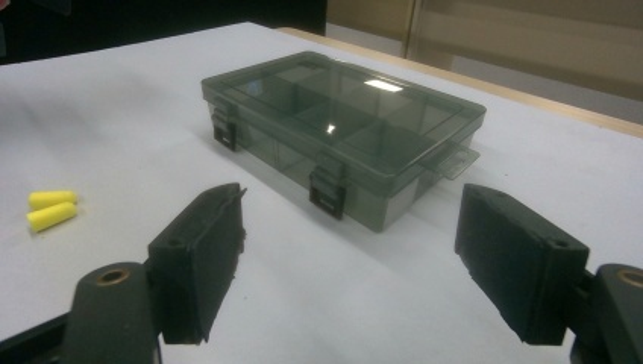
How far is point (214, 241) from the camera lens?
0.243 feet

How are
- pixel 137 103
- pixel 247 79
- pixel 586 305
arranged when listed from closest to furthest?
pixel 586 305, pixel 247 79, pixel 137 103

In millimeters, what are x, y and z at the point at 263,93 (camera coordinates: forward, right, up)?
(332, -58, 90)

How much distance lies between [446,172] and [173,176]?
20.0 centimetres

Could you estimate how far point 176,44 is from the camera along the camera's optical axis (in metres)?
0.521

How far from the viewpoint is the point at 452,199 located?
0.241m

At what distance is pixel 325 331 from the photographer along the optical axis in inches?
6.39

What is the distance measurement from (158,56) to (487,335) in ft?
1.687

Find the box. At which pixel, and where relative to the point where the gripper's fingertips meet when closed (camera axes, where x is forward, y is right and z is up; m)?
[341, 120], offset (0.159, 0.008, 0.057)

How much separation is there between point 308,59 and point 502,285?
1.062 feet

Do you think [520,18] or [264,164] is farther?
[520,18]

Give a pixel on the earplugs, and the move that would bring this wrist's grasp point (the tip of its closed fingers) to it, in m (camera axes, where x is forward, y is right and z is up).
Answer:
(50,208), offset (0.100, -0.184, -0.010)

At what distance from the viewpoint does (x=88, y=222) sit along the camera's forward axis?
0.215 meters

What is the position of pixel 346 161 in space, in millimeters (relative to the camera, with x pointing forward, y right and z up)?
(195, 15, 12)

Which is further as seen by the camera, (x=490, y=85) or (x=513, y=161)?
(x=490, y=85)

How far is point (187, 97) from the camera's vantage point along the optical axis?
369mm

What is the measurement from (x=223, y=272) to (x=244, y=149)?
214 mm

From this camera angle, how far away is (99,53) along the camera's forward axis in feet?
1.565

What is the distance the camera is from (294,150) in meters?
0.225
